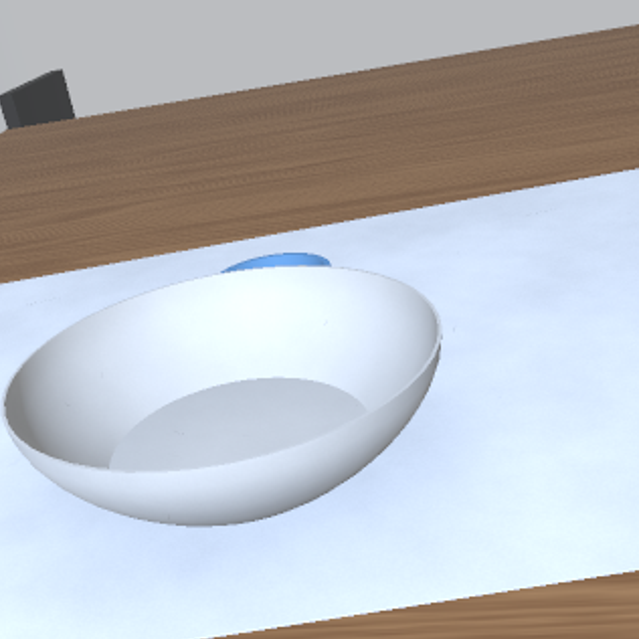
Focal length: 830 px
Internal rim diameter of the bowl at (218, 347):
12.8cm
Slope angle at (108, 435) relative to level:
40 degrees
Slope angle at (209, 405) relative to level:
0 degrees
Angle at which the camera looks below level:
23 degrees
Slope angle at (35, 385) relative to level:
72 degrees
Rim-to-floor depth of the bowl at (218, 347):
3.3cm
